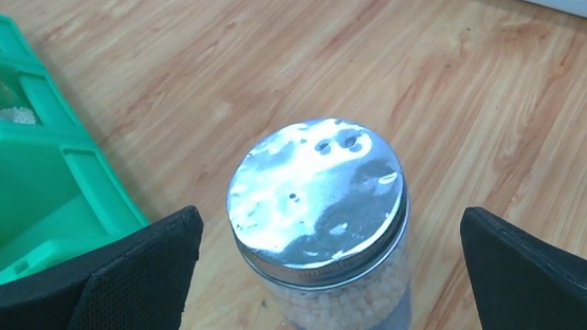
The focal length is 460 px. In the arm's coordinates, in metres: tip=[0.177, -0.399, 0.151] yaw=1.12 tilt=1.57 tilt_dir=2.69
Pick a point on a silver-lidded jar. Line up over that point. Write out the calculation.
Silver-lidded jar: pixel (316, 191)
Spot straight below the gripper: (330, 211)
Offset right in the picture ≈ -0.002 m
Offset up in the picture ≈ 0.000 m
Picture right, in the arm's axes = (cos(yaw), sin(yaw)) = (cos(1.12), sin(1.12)) = (0.436, 0.900)
Picture up, in the arm's axes = (-sin(yaw), cos(yaw)) = (-0.900, 0.436)
Move = offset right × picture right + offset up × picture up = -0.002 × (0.436, 0.900) + 0.000 × (-0.900, 0.436) = (-0.001, -0.002) m
Goal = tip + move = (0.177, -0.399) + (-0.001, -0.002) = (0.176, -0.401) m
Length of the move = √((-0.001)² + (-0.002)²) = 0.002 m
Lined up before moving (within 0.02 m)? 0.002 < 0.02, so yes
